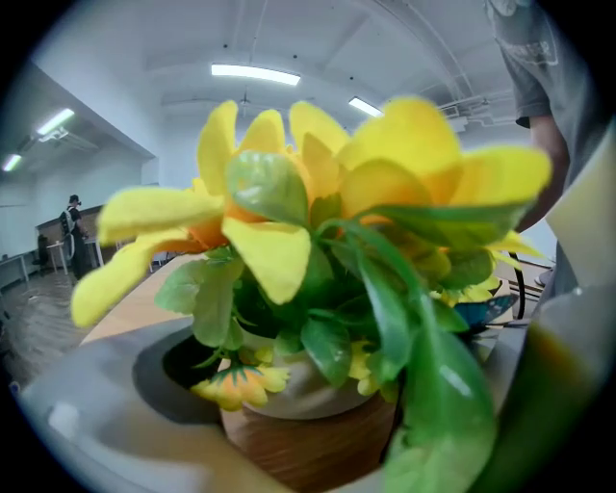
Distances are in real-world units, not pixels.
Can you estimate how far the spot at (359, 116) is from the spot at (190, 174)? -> roughly 3.85m
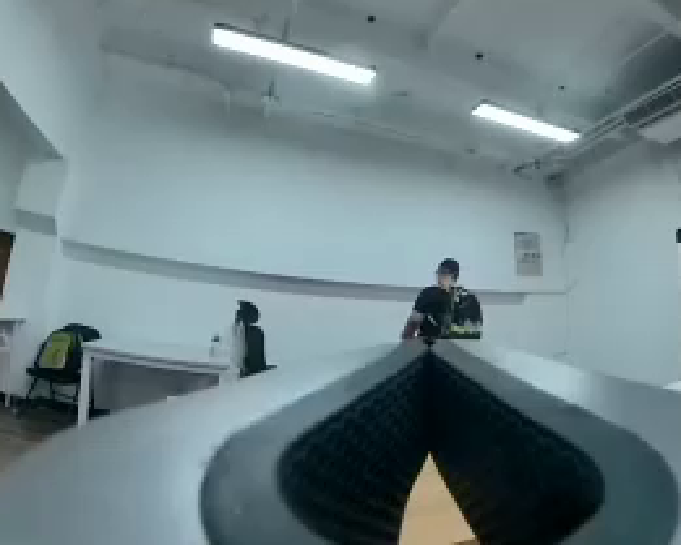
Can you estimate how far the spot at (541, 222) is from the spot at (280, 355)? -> roughly 3.49m
